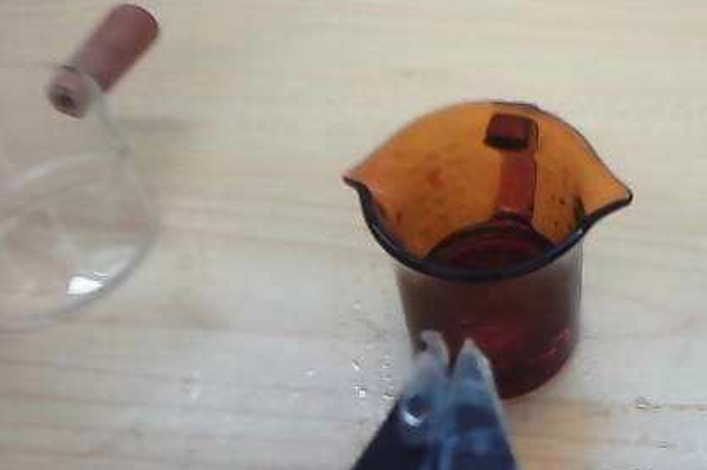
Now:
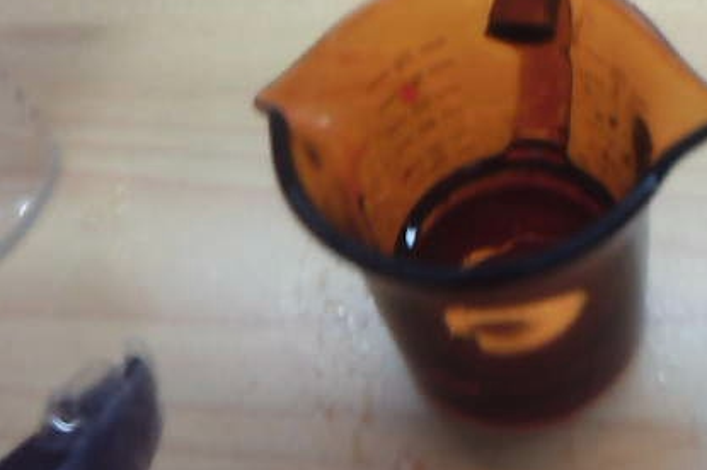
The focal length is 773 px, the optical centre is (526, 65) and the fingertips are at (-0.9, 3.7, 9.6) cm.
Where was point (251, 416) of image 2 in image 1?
[307, 391]
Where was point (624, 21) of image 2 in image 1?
[570, 138]
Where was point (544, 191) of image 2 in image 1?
[514, 247]
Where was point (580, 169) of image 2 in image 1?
[539, 233]
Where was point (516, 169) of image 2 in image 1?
[496, 232]
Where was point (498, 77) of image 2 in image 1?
[489, 171]
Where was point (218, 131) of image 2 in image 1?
[279, 202]
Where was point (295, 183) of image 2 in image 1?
[374, 222]
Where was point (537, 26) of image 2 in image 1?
[516, 139]
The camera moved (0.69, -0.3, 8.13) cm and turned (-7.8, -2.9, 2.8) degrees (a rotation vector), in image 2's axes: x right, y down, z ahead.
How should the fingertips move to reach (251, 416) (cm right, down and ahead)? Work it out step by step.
In image 1: (307, 391)
Lens distortion: small
Without the rotation = (307, 391) rotated by (7.8, 2.9, -2.8) degrees = (370, 279)
Parallax in y = 279 - 416 = -137 px
Pixels from centre = 279 - 65 = 214 px
Depth = (focal length × move down - pixels from centre × move ahead) / parallax = (773 × (-0.3) - 214 × 8.13) / (-137) = (-231.9 - 1739.82) / (-137) = -1971.72 / (-137) = 14.4 cm
Right of the camera = (x - centre x) × depth / focal length = (251 - 526) × 14.4 / 773 = -5.1 cm
Down from the camera = (y - centre y) × depth / focal length = (416 - 65) × 14.4 / 773 = 6.5 cm
Offset = (right, down, depth) - fingertips = (-5.1, 6.5, 14.4) - (-0.9, 3.7, 9.6) = (-4.2, 2.8, 4.8) cm
If I closed now, would that point be between the fingertips? no
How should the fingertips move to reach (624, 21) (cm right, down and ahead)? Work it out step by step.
In image 1: (570, 138)
Lens distortion: small, but the point shifts too little to triangulate reliably
Depth by eye ≈ 12.7 cm
Right of the camera = (x - centre x) × depth / focal length = (624 - 526) × 12.7 / 773 = 1.6 cm
Down from the camera = (y - centre y) × depth / focal length = (21 - 65) × 12.7 / 773 = -0.7 cm
Offset = (right, down, depth) - fingertips = (1.6, -0.7, 12.7) - (-0.9, 3.7, 9.6) = (2.5, -4.4, 3.1) cm
If I closed now, would that point be between the fingertips? no
